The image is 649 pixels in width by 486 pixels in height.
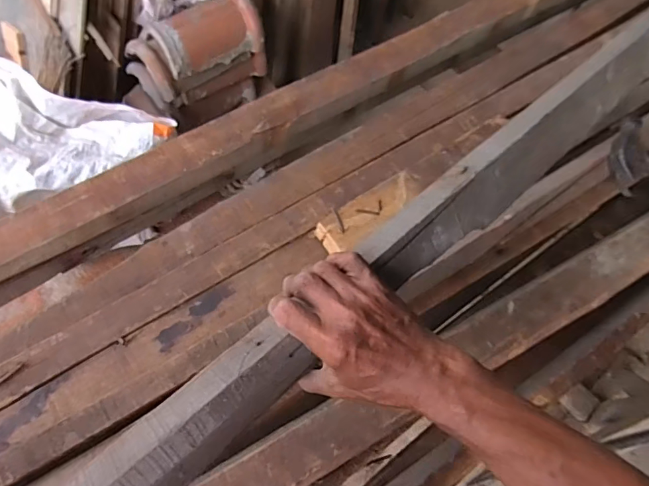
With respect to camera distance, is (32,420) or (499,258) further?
(499,258)

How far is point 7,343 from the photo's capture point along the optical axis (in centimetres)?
55.2

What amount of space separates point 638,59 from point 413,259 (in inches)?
17.46

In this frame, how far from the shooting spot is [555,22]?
1.106 metres

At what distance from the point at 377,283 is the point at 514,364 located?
0.386 meters

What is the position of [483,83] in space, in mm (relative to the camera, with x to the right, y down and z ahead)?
(297, -307, 920)

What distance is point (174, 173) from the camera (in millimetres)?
661

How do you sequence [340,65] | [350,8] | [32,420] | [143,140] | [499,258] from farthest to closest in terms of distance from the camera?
[350,8] > [143,140] > [340,65] > [499,258] > [32,420]

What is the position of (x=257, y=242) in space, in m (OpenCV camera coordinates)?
(-0.095, -0.001, 0.618)

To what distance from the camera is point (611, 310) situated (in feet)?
2.301

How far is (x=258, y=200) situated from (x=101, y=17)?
2.885 ft

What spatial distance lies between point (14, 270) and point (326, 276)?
0.476m

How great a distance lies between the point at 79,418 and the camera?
0.451 metres

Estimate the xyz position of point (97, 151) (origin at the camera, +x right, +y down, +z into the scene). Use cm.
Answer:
(-57.2, -22.9, 106.3)

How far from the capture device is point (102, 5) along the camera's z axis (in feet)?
3.810

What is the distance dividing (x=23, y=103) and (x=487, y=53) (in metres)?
1.055

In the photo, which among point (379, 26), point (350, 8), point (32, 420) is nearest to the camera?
point (32, 420)

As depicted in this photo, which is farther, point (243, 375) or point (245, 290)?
point (245, 290)

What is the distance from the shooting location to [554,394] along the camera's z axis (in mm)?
623

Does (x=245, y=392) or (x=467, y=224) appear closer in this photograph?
(x=245, y=392)

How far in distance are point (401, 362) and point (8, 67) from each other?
1139 mm

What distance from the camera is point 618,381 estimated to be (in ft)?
4.883

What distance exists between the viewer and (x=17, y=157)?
958 millimetres
